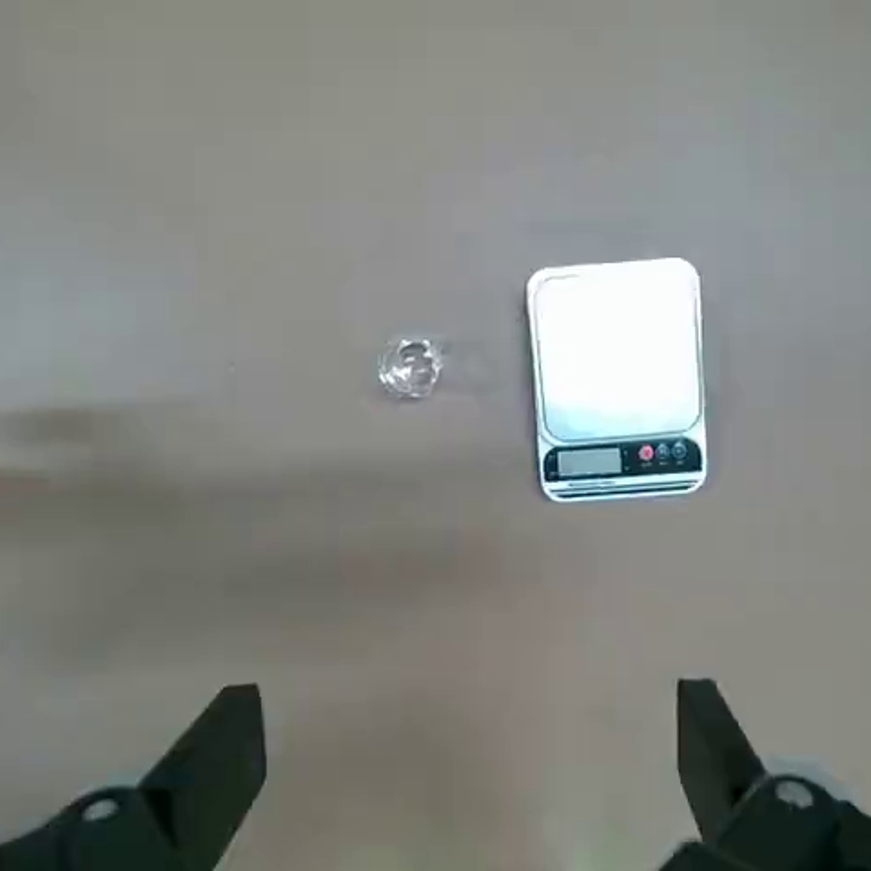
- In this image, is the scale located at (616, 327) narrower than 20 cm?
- yes
